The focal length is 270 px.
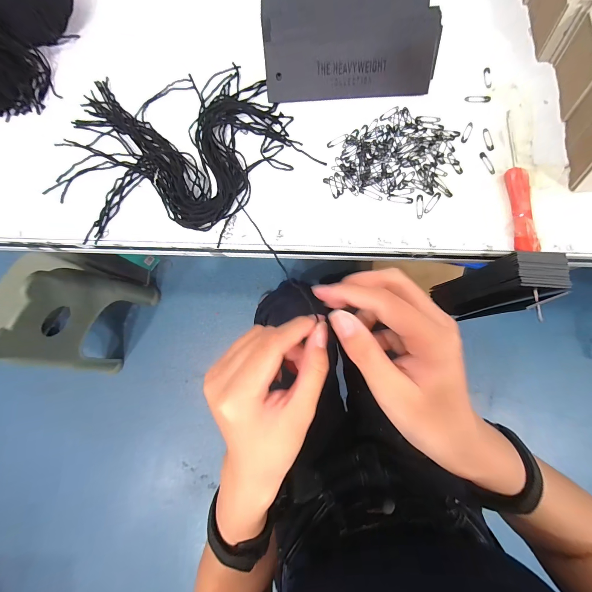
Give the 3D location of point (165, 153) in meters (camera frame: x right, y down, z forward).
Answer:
(-0.100, -0.109, 0.209)

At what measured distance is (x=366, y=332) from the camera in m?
0.16

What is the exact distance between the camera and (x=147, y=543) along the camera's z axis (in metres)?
0.89

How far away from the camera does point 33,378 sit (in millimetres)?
831

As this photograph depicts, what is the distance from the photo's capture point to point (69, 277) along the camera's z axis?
0.64 meters

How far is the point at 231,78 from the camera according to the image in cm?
22.4

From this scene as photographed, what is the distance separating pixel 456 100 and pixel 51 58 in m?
0.34

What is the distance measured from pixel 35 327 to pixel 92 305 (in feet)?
0.44

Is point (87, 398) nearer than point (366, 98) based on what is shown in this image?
No

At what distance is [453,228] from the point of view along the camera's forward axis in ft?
0.65

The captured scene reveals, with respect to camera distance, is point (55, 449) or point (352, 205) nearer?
point (352, 205)

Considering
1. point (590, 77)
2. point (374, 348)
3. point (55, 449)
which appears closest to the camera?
point (374, 348)

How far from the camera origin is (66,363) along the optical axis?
72.2 cm

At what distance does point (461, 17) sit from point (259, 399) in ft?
1.14

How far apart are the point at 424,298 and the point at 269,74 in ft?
0.66

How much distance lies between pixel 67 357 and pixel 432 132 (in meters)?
0.90

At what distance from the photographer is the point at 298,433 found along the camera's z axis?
17.4 centimetres

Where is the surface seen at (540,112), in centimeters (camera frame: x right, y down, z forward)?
(19.0, -14.3, 21.3)

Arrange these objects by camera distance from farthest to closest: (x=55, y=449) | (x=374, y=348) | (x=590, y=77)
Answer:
(x=55, y=449) → (x=590, y=77) → (x=374, y=348)

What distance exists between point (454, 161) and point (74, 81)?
31.3 centimetres

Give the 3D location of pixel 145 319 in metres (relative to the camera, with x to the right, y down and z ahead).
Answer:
(-0.527, 0.084, 0.957)

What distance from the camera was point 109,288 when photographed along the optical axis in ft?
2.50

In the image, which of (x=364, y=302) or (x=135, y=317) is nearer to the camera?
(x=364, y=302)
